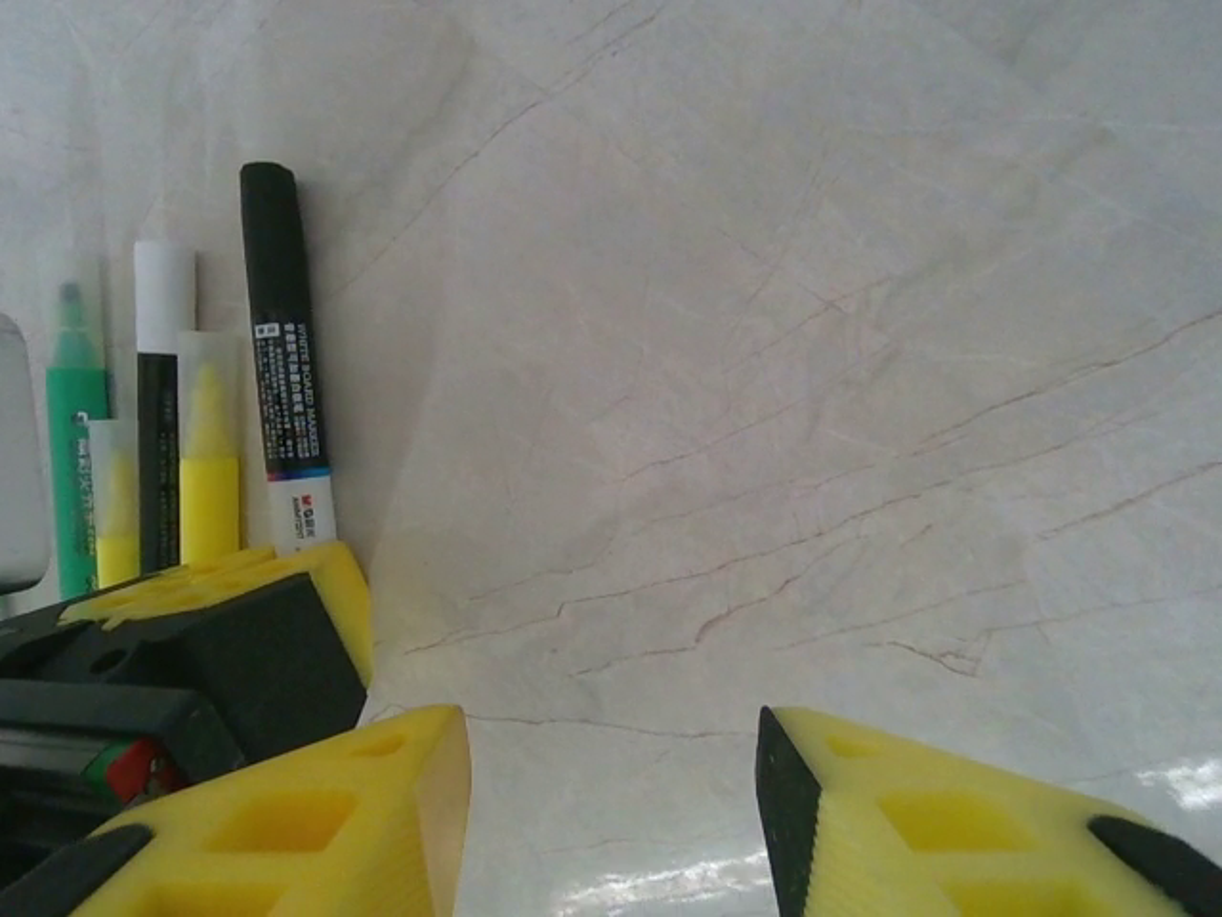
**Question:** A caption banner slides in from one edge of the photo. From which edge, top or bottom, must it come to cover the white cap @ (163,262) before the green highlighter @ (79,400)?
A) top B) bottom
**Answer:** A) top

**Question:** Viewing this photo on a small screen that starts at the top and scrolls down, which of the green highlighter @ (79,400) or the white cap @ (163,262) comes into view first?
A) the green highlighter B) the white cap
**Answer:** B) the white cap

**Question:** For someone standing in front of the camera and facing it, is the green highlighter @ (79,400) to their right or left?
A) right B) left
**Answer:** A) right

**Question:** Tapping the yellow highlighter @ (210,524) on its left edge sends it which way, away from the centre or toward the centre of the image?
A) toward the centre B) away from the centre
**Answer:** A) toward the centre

